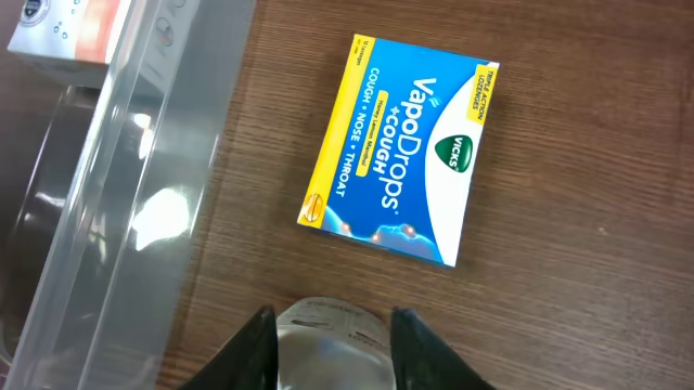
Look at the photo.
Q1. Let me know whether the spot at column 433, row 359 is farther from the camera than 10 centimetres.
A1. no

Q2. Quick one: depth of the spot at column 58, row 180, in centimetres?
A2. 22.1 centimetres

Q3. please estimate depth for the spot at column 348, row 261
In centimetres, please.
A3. 19.9 centimetres

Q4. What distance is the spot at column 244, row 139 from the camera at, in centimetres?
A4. 21.8 centimetres

